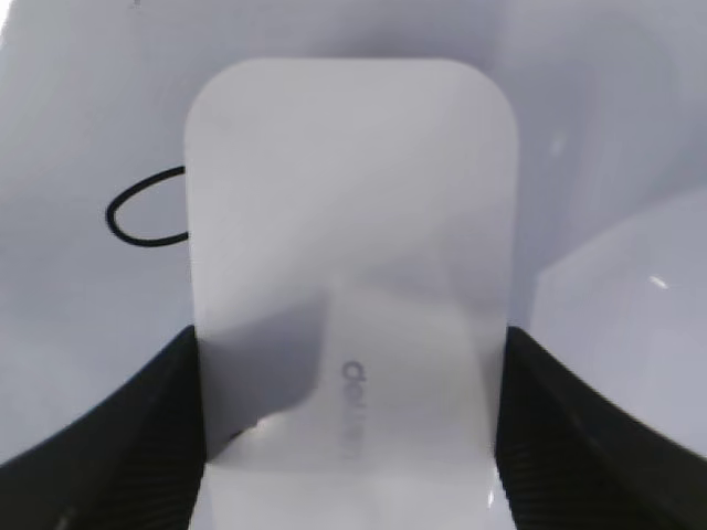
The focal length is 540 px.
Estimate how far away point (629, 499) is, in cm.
6.2
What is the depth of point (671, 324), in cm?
15.3
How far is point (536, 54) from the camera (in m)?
0.130
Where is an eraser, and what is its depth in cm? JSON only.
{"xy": [348, 244], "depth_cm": 10.0}
